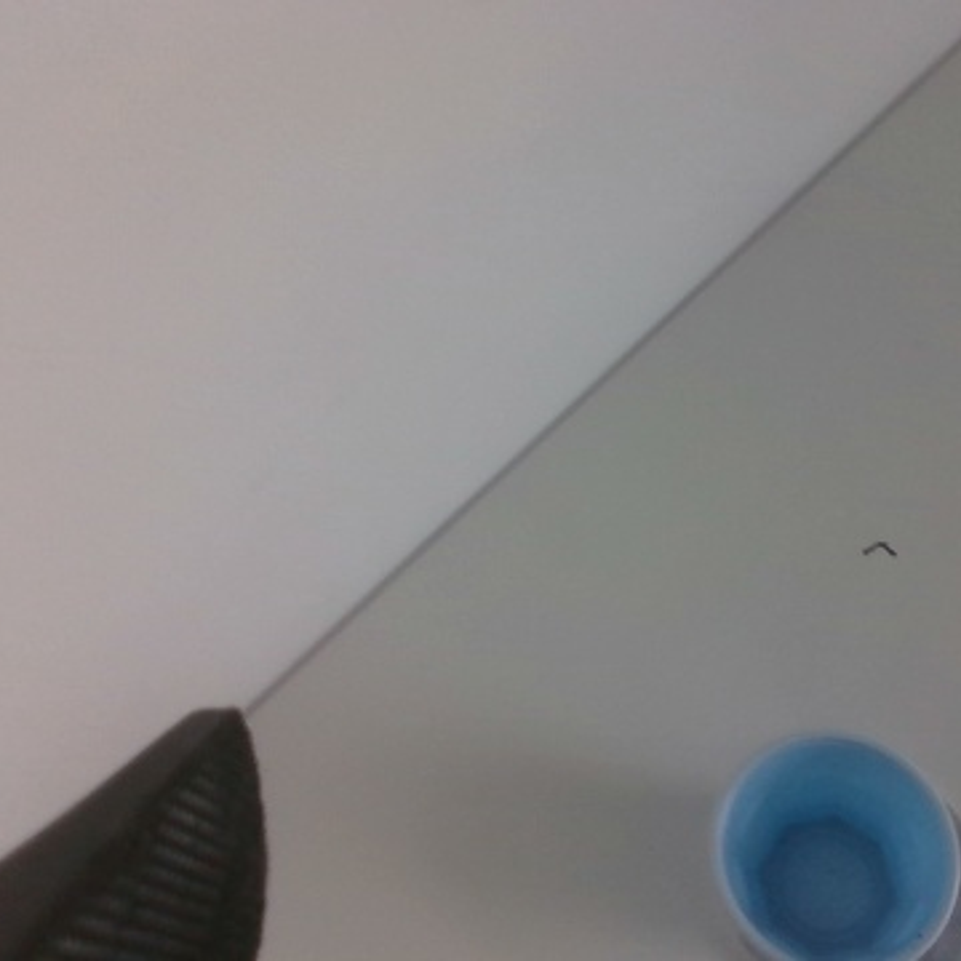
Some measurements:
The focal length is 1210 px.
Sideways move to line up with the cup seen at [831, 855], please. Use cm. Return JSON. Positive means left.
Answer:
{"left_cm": -8}
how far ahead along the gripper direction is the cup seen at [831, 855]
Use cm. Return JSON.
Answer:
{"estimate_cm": 26}
